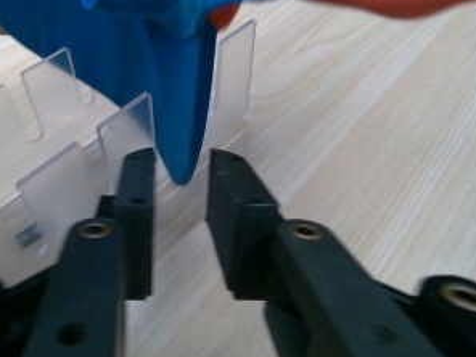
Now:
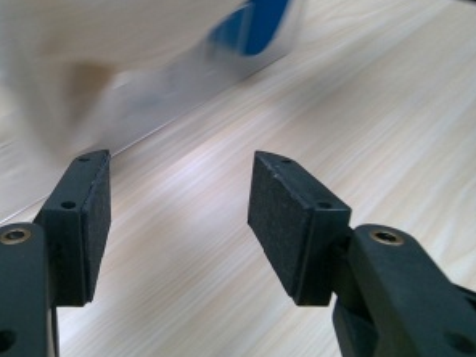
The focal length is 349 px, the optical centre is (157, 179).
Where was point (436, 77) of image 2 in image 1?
[455, 143]
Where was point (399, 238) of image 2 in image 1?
on the gripper
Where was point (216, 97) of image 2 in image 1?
hidden
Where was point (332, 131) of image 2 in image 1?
hidden
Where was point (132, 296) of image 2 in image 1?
out of view
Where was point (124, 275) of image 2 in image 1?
out of view
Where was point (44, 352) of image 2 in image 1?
on the gripper
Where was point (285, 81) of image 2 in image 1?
hidden
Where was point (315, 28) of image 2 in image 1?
[279, 70]
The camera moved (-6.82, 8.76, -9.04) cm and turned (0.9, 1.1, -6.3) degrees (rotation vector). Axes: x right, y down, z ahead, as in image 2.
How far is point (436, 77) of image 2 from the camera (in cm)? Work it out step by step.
Same point in image 1: (455, 143)
Lens distortion: small
Corrected for the turn = (455, 143) rotated by (-0.9, -1.1, 6.3) degrees = (445, 181)
Shift in y = 181 - 77 = 104 px
Pixels from centre = 181 - 179 = 2 px
Depth = (focal length × move down - pixels from centre × move ahead) / shift = (349 × 8.76 - 2 × (-9.04)) / 104 = (3057.24 - (-18.08)) / 104 = 3075.32 / 104 = 29.6 cm
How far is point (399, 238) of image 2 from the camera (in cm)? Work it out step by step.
Same point in image 1: it moves with the camera, so can't triangulate
Depth ≈ 7.2 cm
